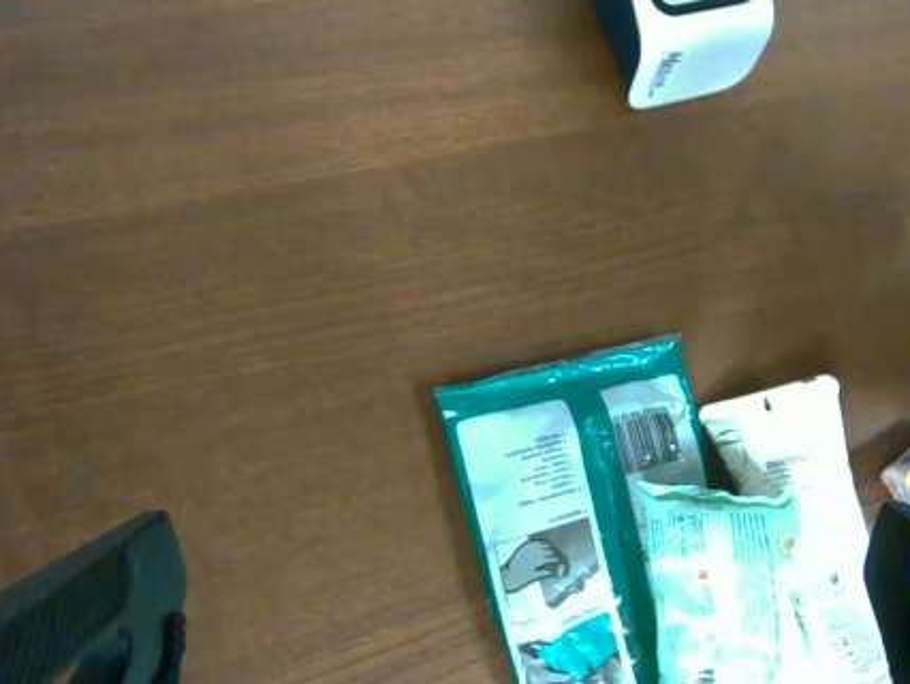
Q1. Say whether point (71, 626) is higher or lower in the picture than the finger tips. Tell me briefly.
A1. In the picture, point (71, 626) appears lower than the finger tips.

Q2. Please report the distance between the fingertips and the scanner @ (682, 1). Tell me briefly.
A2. Straight-line range from the fingertips to the scanner @ (682, 1): 36.7 centimeters.

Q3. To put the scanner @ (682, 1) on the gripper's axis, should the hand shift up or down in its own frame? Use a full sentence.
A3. In the gripper's own frame, the vertical direction toward the scanner @ (682, 1) is up.

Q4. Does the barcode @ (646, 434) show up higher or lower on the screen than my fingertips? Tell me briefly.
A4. The barcode @ (646, 434) is higher in the picture.

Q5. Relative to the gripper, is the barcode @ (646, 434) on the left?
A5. no

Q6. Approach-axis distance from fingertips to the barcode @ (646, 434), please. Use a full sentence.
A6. In the gripper's forward direction, the gap from the tips to the barcode @ (646, 434) measures 23.5 centimeters.

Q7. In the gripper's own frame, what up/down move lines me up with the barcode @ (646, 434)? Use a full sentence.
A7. For the arm to point straight at the barcode @ (646, 434), its up/down shift in gripper coordinates is 15.8 centimeters down.

